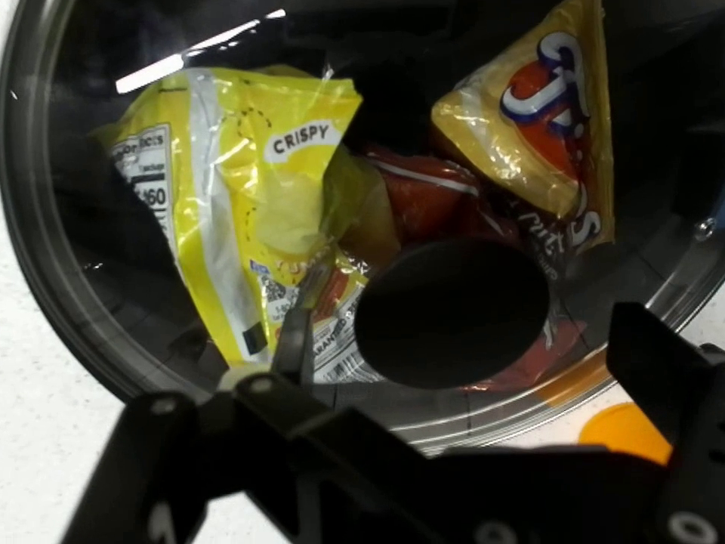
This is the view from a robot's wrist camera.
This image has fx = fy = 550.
- I need to know which is nearer the camera, the dark red bag near (x=429, y=197) or the black lid knob near (x=450, y=313).
- the black lid knob
- Please report the distance between the lens and the yellow bag marked CRISPY near (x=293, y=181). Roughly is fine. Spell it out.
- eighteen centimetres
- Check whether the distance from the camera to pixel (x=35, y=189) exceeds 40 centimetres. Answer yes or no.
- no
- what's the real distance the yellow bag marked CRISPY near (x=293, y=181) to the dark red bag near (x=429, y=197)
Roughly is fine. Spell it out.
- six centimetres
- For my depth test, please say which of pixel (x=625, y=264) and pixel (x=312, y=513) is the farther object.
- pixel (x=625, y=264)
- Checking: how far is pixel (x=526, y=29) from my camera right now? Roughly is fine. Spell it out.
- twenty-three centimetres
